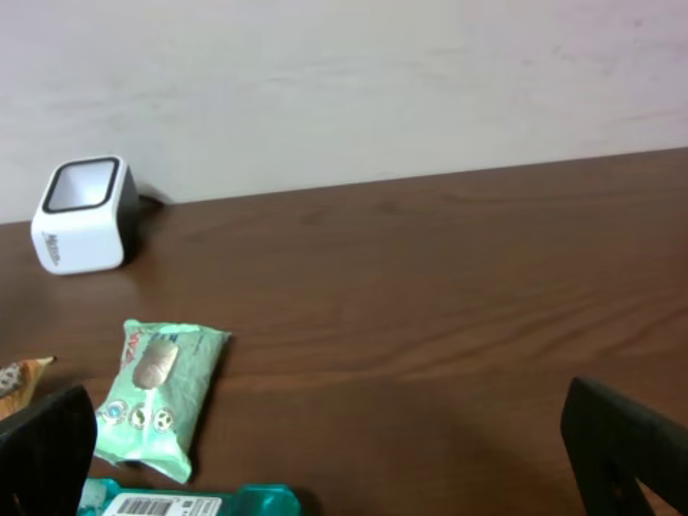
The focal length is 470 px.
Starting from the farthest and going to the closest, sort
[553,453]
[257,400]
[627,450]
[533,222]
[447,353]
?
[533,222] > [447,353] > [257,400] > [553,453] > [627,450]

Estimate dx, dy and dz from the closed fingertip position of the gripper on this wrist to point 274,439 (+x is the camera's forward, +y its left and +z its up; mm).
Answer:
(191, 38, -78)

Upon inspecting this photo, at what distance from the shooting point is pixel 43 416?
0.248ft

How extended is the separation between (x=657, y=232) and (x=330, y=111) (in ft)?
1.198

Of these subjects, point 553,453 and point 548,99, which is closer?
point 553,453

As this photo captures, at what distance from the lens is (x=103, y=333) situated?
38.7 centimetres

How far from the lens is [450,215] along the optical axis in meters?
0.520

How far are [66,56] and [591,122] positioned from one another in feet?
2.063

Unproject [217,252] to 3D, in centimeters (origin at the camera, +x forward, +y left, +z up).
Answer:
(48.8, 13.5, 0.5)

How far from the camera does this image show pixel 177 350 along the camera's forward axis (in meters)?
0.310

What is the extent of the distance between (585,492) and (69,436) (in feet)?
0.323

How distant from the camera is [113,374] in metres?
0.343

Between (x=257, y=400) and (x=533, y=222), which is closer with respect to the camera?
(x=257, y=400)

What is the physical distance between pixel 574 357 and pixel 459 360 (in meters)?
0.078

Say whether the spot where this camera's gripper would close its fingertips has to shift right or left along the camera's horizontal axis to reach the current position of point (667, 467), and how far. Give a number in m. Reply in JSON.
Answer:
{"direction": "right", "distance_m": 0.054}

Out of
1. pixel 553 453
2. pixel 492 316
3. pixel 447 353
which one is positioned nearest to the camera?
pixel 553 453

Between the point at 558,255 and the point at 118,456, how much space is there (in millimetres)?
391

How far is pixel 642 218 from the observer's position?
0.483 meters

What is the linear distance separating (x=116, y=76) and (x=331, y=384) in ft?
1.426

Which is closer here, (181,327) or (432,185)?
(181,327)

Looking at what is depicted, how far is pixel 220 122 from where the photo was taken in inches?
21.80

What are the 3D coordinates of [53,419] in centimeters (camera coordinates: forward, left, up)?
(7.8, 5.1, -2.8)

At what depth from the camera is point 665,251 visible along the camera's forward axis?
430mm

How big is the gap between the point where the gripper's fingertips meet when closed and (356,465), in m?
0.192

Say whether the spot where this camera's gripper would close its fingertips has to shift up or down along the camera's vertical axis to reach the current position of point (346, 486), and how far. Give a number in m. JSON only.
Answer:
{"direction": "down", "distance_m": 0.092}

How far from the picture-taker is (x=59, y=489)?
8.1 cm

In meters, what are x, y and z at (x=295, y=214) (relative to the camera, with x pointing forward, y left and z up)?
(0.550, 0.057, 0.052)
